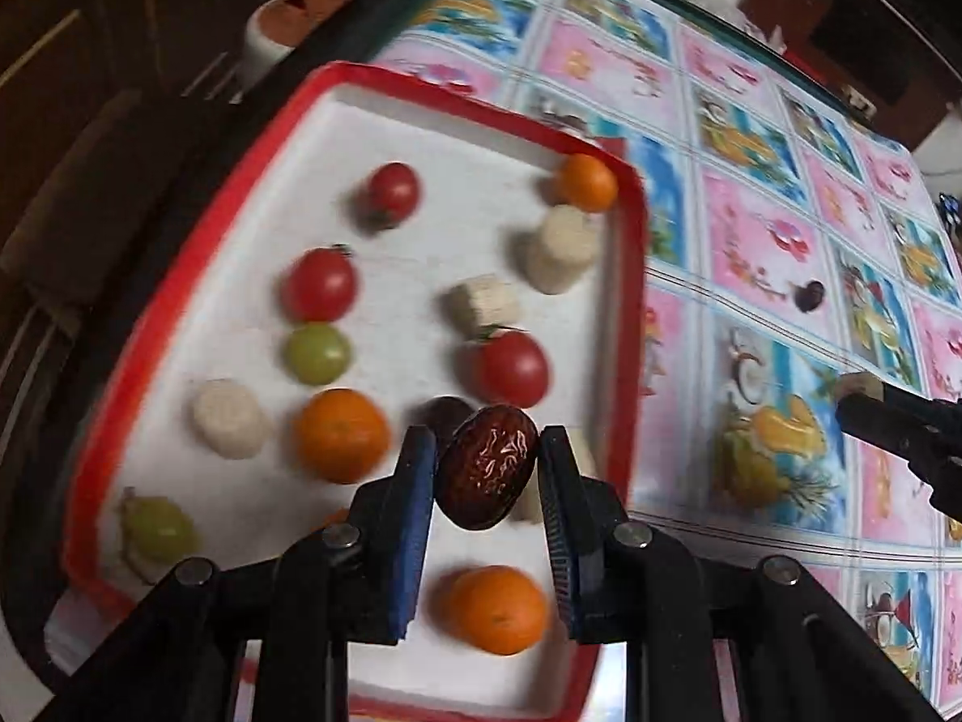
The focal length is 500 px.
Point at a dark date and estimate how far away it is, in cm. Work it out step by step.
Location: (484, 470)
Endpoints: (451, 520), (522, 411)
Apparent span = sqrt((522 - 451)^2 + (520 - 411)^2) = 130 px
True span ≈ 3.3 cm
Depth = focal length * true span / apparent span = 500 * 3.3 / 130 = 12.7 cm
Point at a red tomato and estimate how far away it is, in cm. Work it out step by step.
Location: (318, 291)
Endpoints: (319, 248), (319, 321)
Apparent span = 321 - 248 = 73 px
True span ≈ 3.0 cm
Depth = focal length * true span / apparent span = 500 * 3.0 / 73 = 20.5 cm
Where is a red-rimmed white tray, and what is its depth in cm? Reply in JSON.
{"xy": [484, 163], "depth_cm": 28.5}
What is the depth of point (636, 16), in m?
0.484
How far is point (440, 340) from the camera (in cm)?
22.2
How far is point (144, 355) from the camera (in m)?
0.161
